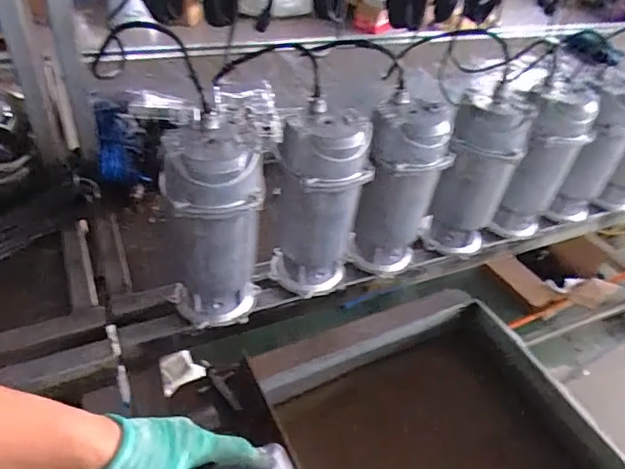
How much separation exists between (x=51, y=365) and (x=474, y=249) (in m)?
0.75

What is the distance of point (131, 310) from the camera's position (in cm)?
78.3

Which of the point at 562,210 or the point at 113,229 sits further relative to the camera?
the point at 562,210

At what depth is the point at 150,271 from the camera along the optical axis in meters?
0.89

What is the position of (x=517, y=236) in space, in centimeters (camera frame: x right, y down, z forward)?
(43.0, 0.4, 102.5)

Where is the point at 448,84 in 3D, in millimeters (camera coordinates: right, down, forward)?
(397, -436, 1421)

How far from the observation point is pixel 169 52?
1.51m

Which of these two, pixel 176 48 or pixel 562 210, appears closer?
pixel 562 210

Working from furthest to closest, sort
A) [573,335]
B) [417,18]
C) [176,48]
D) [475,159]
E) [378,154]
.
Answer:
1. [573,335]
2. [176,48]
3. [417,18]
4. [475,159]
5. [378,154]

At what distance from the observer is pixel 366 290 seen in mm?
919

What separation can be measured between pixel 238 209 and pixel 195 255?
10.6cm

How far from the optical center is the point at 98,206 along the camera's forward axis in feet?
2.99

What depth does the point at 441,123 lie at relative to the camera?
72.6cm

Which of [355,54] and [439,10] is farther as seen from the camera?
[355,54]

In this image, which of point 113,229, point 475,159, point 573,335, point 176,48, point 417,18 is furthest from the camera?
point 573,335

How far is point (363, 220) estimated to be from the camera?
0.84m

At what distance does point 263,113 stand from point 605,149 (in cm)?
77.1

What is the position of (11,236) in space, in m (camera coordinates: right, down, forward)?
(-0.525, 0.004, 0.854)

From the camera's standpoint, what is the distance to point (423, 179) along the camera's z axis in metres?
0.76

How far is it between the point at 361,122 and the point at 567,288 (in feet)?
5.09

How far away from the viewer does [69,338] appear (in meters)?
0.74

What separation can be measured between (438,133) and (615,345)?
1590mm

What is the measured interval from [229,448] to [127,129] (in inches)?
33.19
